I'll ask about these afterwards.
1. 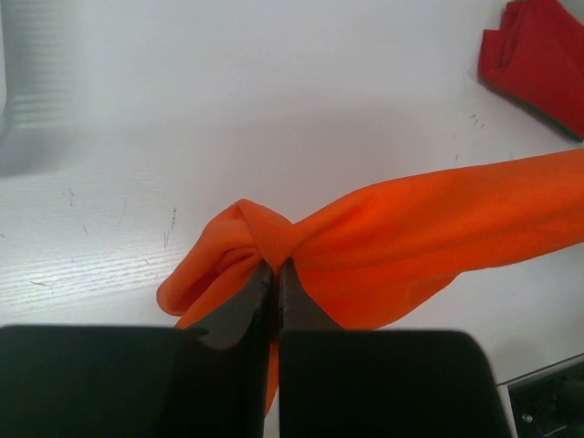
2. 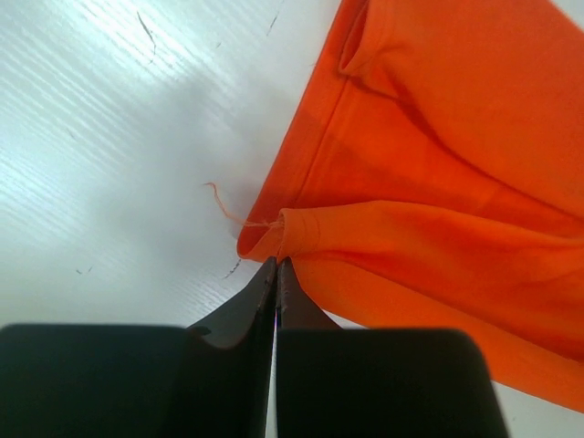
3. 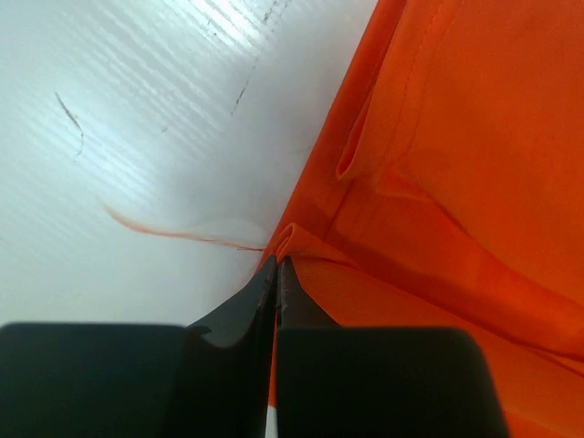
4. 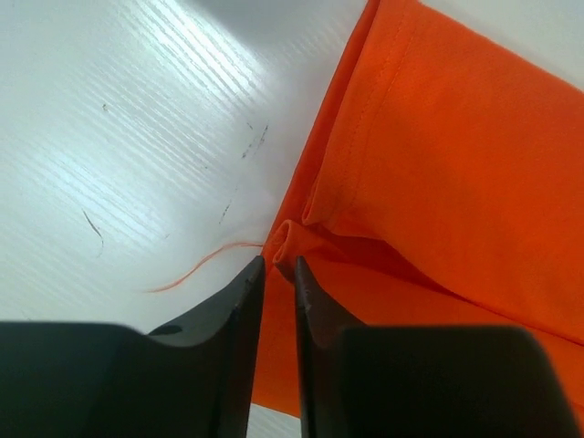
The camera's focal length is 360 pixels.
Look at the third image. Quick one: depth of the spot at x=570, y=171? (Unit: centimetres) 15.1
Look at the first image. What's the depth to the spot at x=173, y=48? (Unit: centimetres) 43.8
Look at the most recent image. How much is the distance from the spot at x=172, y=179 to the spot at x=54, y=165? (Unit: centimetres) 5.7
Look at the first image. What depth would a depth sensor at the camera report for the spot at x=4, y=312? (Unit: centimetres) 34.2
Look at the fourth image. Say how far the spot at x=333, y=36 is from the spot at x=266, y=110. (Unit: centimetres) 4.5
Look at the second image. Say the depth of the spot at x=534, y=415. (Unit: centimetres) 39.9
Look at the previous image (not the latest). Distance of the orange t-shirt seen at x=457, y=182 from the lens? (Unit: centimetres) 15.1
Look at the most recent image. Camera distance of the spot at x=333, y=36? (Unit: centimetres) 16.3
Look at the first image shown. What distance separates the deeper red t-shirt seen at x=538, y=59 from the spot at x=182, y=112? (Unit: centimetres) 55.9
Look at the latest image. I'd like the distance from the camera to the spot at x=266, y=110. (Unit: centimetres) 17.1
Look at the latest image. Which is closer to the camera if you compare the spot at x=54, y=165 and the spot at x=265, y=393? spot at x=54, y=165
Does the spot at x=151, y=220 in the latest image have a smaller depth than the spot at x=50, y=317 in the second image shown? Yes
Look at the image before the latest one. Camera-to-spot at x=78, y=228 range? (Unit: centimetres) 15.9
